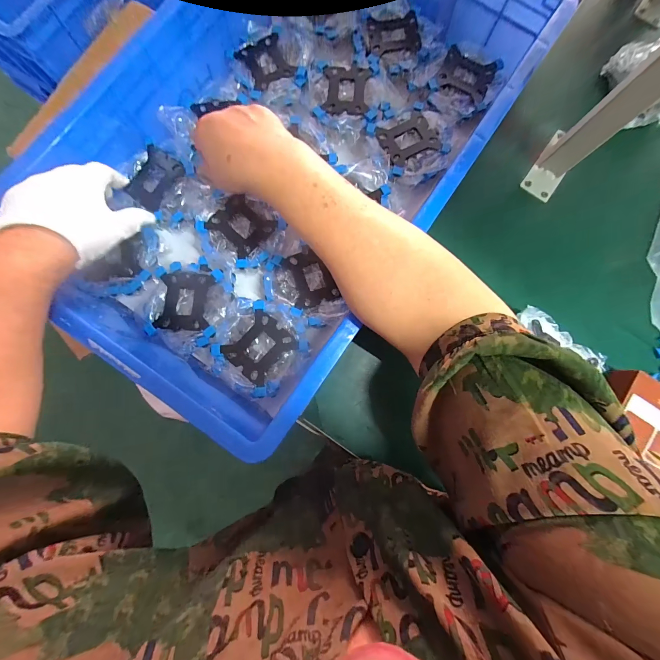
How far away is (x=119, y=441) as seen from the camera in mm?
1042

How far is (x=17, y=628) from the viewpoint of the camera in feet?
0.57

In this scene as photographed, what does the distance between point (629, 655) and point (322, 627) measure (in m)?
0.16

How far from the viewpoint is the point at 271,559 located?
242 millimetres

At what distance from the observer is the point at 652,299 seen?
0.34m

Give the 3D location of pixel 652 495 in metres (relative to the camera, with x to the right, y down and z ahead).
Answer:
(0.161, 0.082, 0.149)

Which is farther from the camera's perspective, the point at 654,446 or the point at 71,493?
the point at 654,446

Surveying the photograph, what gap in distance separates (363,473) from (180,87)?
544 millimetres

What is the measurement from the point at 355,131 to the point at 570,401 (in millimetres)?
414

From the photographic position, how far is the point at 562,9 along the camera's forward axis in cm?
35.2

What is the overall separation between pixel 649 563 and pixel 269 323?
13.37 inches

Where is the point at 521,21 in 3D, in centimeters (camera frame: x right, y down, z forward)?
(24.6, -39.7, 38.3)

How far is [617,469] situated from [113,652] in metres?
0.32

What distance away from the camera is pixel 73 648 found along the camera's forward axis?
0.586ft

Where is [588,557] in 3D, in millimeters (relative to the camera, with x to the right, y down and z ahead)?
(120, 106, 139)

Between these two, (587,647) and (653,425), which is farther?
(653,425)

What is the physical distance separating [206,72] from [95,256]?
1.056 feet

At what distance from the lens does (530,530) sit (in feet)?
0.54

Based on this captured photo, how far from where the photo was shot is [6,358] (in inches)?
9.59

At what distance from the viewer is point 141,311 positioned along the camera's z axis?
1.256ft

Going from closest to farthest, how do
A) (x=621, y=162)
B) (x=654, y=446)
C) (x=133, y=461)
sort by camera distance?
(x=654, y=446) < (x=621, y=162) < (x=133, y=461)

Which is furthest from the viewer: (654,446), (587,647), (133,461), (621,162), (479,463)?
(133,461)
